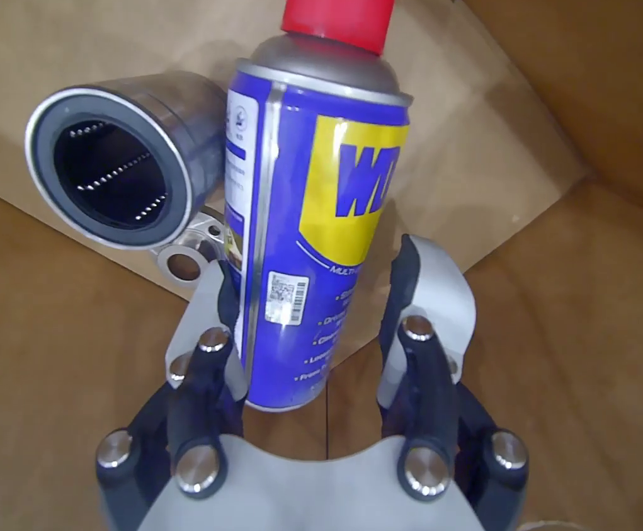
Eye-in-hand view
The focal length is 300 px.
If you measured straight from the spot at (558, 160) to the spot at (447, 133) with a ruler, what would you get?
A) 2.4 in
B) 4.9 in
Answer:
A
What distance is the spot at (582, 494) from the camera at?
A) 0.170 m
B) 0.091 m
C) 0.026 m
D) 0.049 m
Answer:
B
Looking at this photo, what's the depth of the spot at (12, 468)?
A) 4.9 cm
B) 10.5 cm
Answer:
B
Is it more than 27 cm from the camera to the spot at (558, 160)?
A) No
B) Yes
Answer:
A
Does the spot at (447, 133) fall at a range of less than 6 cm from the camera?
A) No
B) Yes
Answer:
A
